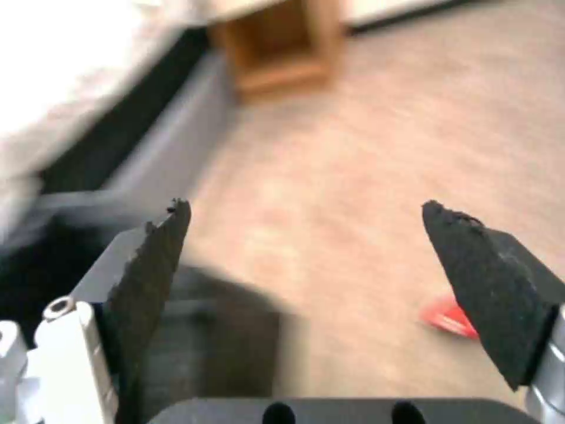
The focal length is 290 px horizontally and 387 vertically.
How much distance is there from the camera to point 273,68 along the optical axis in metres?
1.206

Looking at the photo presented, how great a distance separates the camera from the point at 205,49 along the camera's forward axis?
3.463 feet

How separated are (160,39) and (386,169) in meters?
0.715

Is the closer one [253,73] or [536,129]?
[536,129]

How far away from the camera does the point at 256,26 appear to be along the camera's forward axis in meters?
1.214

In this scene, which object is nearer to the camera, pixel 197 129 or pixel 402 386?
pixel 402 386

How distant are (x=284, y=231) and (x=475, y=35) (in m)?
0.824

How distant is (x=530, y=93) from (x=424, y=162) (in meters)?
0.298

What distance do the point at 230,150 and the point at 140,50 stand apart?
0.387 metres

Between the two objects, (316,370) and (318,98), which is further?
(318,98)

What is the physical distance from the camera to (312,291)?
608mm

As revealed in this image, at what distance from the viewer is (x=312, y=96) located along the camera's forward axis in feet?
3.619

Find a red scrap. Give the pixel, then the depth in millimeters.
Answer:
[448,318], 464 millimeters

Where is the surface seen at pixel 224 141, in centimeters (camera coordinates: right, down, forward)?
(-22.2, -20.1, 107.8)

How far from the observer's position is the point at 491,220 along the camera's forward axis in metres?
0.558

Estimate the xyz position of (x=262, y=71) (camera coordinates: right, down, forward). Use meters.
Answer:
(-0.092, -0.454, 1.227)

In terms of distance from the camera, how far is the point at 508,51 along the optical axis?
33.10 inches

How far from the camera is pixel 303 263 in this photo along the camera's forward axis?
0.660 m
